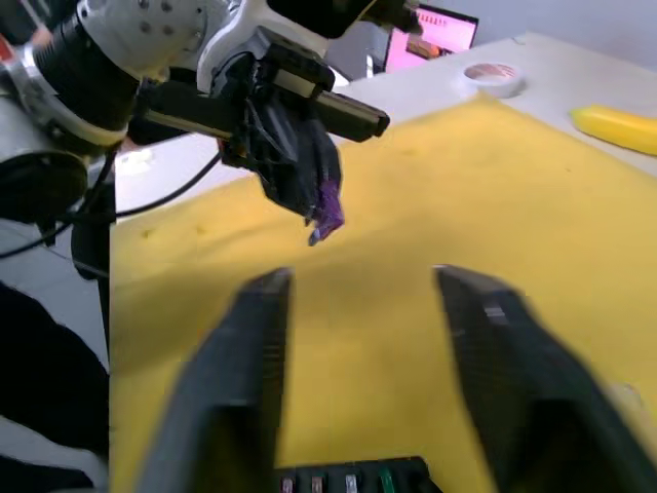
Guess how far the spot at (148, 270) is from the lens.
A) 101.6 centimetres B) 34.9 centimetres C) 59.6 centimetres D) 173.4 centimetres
B) 34.9 centimetres
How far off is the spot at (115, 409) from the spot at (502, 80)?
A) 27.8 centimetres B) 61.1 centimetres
B) 61.1 centimetres
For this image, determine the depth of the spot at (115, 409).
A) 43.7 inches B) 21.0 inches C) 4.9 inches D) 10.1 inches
D) 10.1 inches
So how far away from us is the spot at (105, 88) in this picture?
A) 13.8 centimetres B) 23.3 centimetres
B) 23.3 centimetres
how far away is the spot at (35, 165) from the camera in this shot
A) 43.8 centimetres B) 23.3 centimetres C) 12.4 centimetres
B) 23.3 centimetres
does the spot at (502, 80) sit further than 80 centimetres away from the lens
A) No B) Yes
A) No
